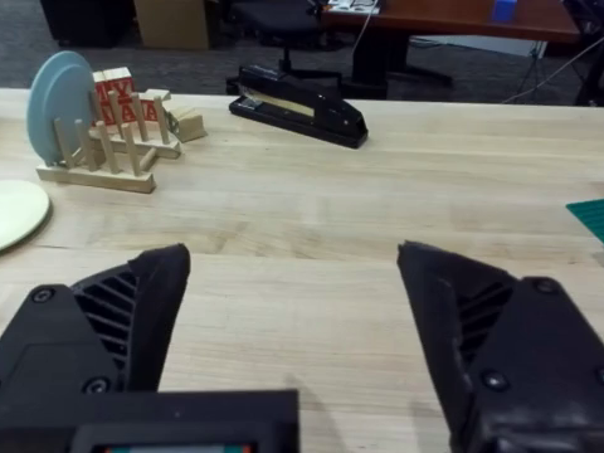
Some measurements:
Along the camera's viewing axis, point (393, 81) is 263.1 cm out.
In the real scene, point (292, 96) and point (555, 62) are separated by 293.4 cm, point to point.
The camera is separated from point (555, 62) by 286.9 cm.
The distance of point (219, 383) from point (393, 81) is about 256.7 cm.
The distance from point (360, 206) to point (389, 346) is 16.0 cm.
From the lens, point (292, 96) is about 55.1 cm away.
